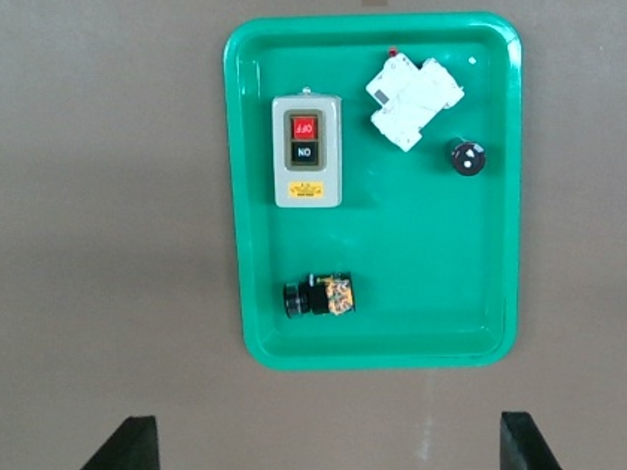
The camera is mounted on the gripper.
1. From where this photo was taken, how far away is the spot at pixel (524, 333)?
57.6 cm
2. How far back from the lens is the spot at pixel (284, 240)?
57.8 cm
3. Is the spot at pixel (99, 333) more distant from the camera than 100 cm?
no
